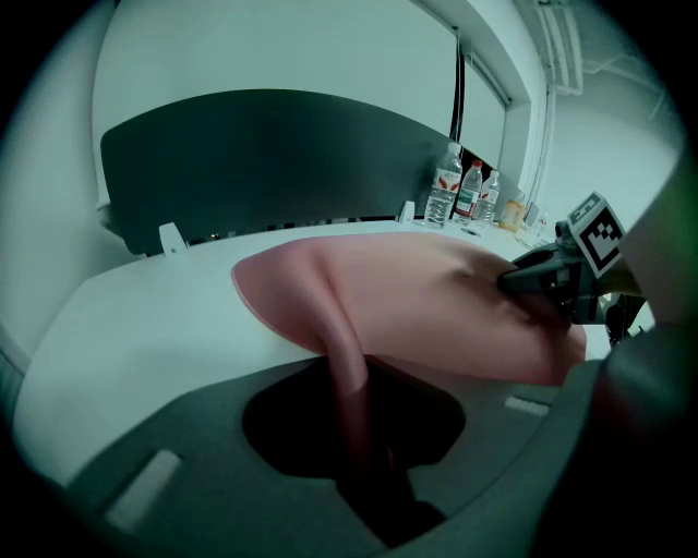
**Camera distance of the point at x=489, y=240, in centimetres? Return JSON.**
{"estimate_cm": 42}

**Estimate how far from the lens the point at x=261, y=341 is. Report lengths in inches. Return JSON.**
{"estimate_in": 5}

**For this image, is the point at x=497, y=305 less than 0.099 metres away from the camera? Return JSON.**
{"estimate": false}

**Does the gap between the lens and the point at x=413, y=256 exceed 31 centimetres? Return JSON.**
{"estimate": false}

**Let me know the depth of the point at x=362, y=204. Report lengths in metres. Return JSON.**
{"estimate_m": 0.35}

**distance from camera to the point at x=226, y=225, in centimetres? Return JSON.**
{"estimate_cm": 25}

